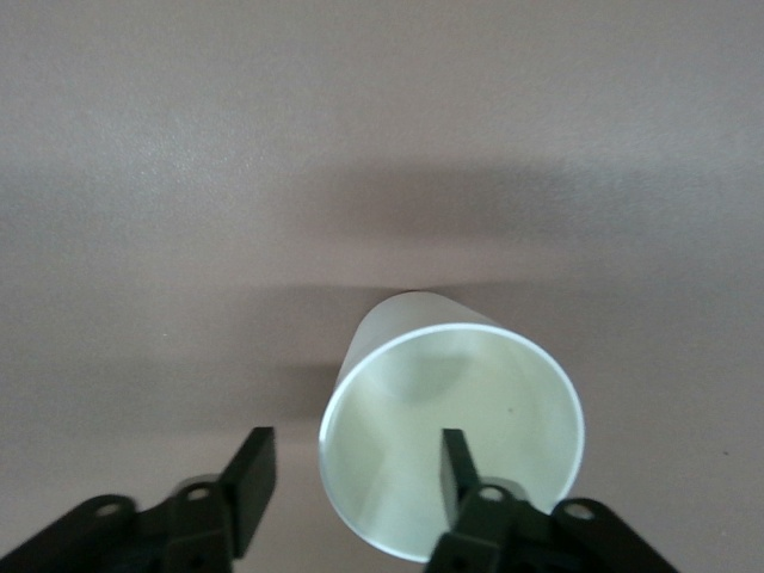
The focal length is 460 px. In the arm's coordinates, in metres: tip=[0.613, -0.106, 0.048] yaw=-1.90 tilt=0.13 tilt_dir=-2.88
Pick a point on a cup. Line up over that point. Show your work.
Cup: pixel (412, 418)
Going straight down, the gripper lands at: (356, 466)
Error right in the picture ≈ 0.025 m
Error up in the picture ≈ -0.002 m
Picture right, in the arm's axes = (cos(yaw), sin(yaw)) = (cos(-1.90), sin(-1.90)) = (-0.323, -0.946)
Picture up, in the arm's axes = (-sin(yaw), cos(yaw)) = (0.946, -0.323)
Move = error right · picture right + error up · picture up = 0.025 · (-0.323, -0.946) + (-0.002) · (0.946, -0.323) = (-0.010, -0.023) m
New position = tip + move = (0.613, -0.106) + (-0.010, -0.023) = (0.603, -0.129) m
Distance to move = √((-0.010)² + (-0.023)²) = 0.025 m
Lined up already (within 0.02 m)? 0.025 ≥ 0.02, so no
